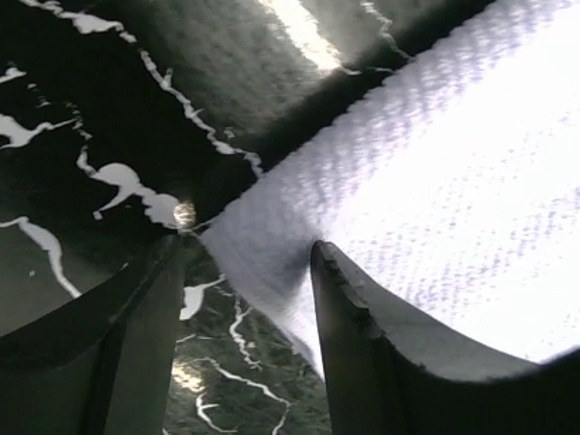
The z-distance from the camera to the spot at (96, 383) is seven centimetres.
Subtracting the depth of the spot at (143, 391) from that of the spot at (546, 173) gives nine centimetres.
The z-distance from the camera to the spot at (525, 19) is fifteen centimetres.
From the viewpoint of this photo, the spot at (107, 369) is seven centimetres away.
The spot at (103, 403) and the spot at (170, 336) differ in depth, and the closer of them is the spot at (103, 403).
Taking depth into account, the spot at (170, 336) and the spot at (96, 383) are six centimetres apart.
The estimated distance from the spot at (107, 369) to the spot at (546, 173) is fifteen centimetres.
